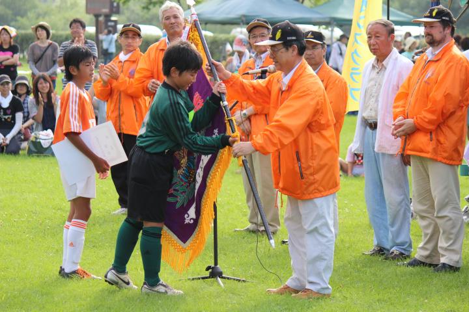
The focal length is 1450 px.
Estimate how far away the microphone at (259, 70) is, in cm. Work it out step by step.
Edge pixels: (242, 74), (275, 68)
True size across the view ≈ 29.3 cm
Size in the image = √((275 − 242)² + (74 − 68)²) = 34 px
Distance from the camera = focal length × true size / size in the image = 1450 × 29.3 / 34 = 1249.6 cm
